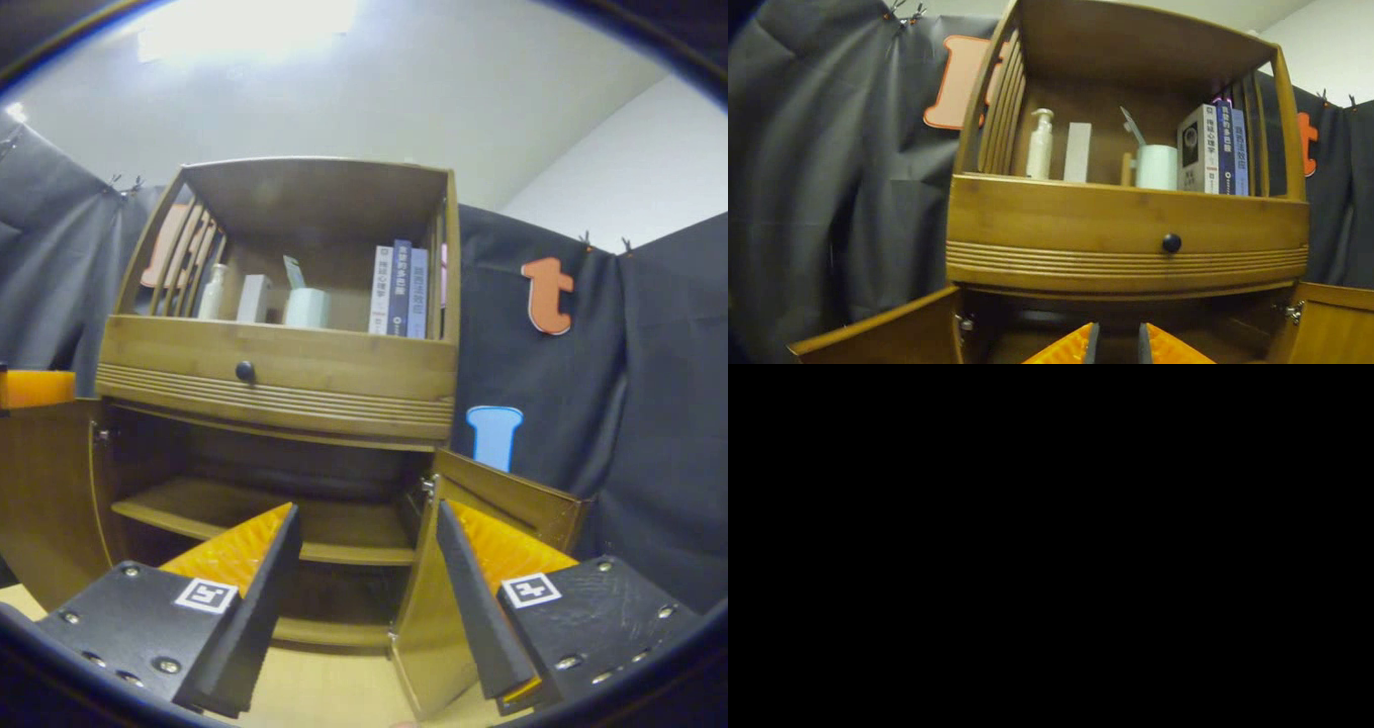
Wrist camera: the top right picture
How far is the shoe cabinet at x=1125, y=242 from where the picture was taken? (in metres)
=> It's roughly 0.325 meters from the lens.
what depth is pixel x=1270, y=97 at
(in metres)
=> Roughly 0.676 meters.
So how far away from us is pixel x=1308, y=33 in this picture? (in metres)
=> 1.024 meters or so.
